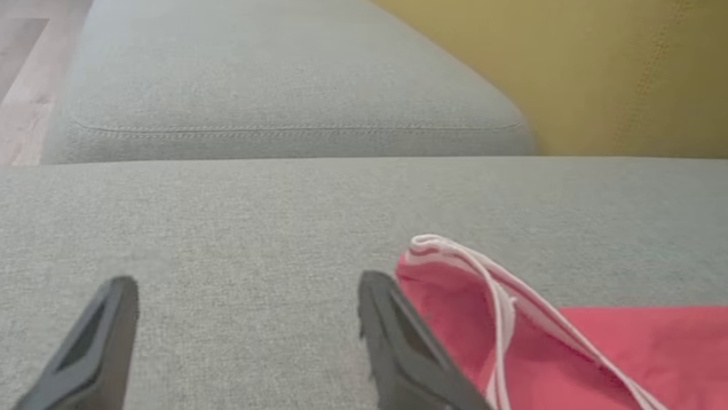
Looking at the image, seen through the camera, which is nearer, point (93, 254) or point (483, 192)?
point (93, 254)

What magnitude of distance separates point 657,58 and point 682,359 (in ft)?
1.651

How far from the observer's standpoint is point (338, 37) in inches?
30.33

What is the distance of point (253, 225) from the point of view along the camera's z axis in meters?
0.326

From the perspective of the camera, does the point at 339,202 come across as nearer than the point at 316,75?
Yes

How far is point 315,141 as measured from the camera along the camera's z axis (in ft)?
1.949

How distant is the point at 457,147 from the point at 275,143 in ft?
0.666

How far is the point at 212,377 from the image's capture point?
8.68 inches

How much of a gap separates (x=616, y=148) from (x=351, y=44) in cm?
33.3

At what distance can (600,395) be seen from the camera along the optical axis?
0.199 meters

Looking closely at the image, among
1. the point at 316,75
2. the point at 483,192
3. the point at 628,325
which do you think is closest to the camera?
the point at 628,325

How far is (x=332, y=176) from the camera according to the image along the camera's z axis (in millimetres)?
408

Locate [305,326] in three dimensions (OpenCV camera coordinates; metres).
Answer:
(-0.027, 0.056, 0.255)

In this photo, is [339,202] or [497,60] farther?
[497,60]

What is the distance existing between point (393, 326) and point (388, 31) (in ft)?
2.715

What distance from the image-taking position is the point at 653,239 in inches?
14.95

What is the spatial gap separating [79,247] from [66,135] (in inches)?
12.01

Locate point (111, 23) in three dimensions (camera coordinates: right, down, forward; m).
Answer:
(-0.360, -0.265, 0.767)

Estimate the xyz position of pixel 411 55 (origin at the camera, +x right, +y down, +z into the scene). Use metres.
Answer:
(0.058, -0.194, 0.773)

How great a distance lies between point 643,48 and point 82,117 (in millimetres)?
581

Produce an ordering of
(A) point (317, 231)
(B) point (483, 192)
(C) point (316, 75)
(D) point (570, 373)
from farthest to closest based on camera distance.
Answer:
(C) point (316, 75)
(B) point (483, 192)
(A) point (317, 231)
(D) point (570, 373)

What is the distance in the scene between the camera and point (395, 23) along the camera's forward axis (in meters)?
0.949

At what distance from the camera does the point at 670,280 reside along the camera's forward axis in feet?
1.118
